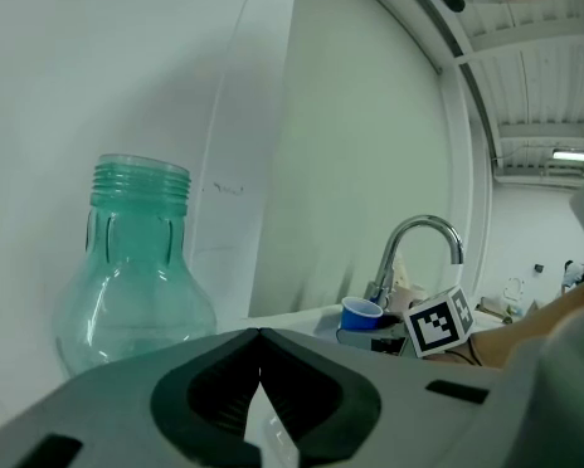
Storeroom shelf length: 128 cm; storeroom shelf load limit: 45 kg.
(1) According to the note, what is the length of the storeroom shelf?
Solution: 128 cm
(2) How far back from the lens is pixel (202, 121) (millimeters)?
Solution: about 207 mm
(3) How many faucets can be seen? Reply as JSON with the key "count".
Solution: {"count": 1}
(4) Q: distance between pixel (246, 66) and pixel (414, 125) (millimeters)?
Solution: about 1009 mm
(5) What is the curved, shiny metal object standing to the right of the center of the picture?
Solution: A chrome faucet
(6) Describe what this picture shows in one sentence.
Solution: A gripper's dark jaws point into a white-walled workspace with a translucent green container, a curved chrome faucet, a small cup and a cube printed with black-and-white markers near someone's arm.
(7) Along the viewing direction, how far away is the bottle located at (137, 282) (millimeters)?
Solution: about 85 mm
